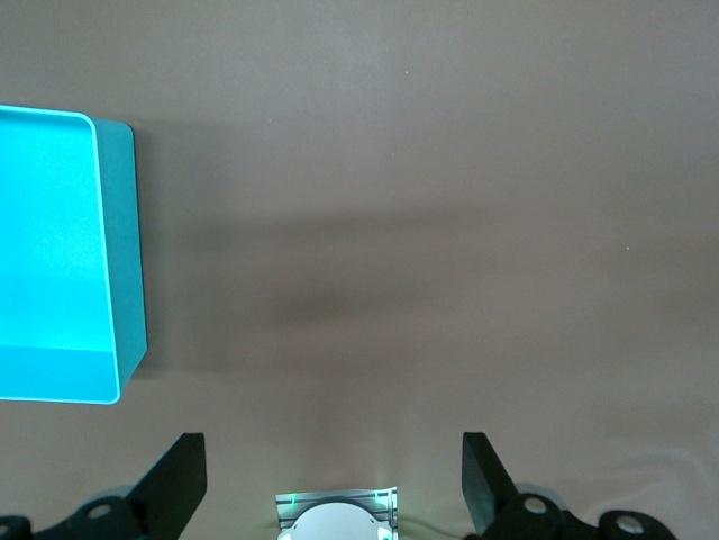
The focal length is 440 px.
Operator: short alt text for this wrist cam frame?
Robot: Gripper above a plain surface, blue bin at left
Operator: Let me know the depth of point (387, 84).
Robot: 50.3 cm
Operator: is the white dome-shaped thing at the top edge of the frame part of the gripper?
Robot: The white dome-shaped thing is at the bottom edge, not the top.
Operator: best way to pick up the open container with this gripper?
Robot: Pinch one side wall at the rim.
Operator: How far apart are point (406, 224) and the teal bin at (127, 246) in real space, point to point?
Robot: 33.5 cm
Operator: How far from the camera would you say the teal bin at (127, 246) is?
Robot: 50.2 cm
